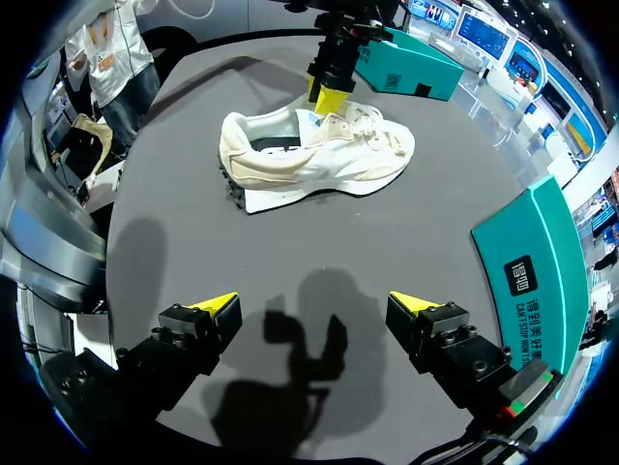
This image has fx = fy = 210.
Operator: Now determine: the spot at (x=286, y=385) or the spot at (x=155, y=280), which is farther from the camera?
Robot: spot at (x=155, y=280)
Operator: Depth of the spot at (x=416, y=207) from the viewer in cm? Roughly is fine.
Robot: 29
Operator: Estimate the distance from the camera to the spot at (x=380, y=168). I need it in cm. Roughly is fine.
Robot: 26
